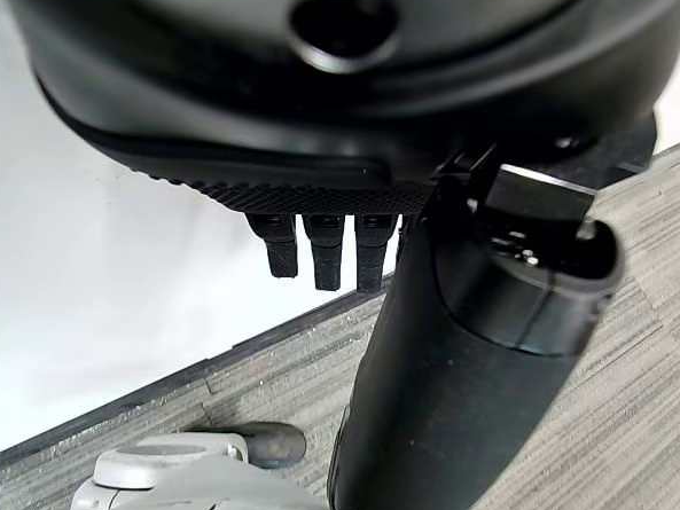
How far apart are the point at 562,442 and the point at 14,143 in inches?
32.45

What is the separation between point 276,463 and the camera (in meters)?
0.509

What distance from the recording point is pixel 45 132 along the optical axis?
0.228 m

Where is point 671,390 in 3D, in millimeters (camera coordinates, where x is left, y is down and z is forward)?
(-694, 283, 678)

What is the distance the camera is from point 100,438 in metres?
0.492

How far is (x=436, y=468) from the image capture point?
2.67 inches

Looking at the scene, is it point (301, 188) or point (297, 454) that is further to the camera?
point (297, 454)

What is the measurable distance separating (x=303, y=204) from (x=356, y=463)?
0.064 metres

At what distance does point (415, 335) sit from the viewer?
0.063m

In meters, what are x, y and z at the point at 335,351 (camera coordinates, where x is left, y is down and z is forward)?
(0.007, 0.163, 0.581)

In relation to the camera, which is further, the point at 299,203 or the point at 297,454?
the point at 297,454

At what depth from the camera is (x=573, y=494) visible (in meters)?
0.577

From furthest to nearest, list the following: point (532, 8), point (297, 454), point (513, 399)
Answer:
point (297, 454), point (513, 399), point (532, 8)

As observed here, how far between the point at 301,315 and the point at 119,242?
32.3 cm

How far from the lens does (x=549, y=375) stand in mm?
57

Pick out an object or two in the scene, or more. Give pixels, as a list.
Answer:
- pale wall (99,269)

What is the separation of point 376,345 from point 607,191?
0.990 meters

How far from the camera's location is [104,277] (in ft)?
1.072
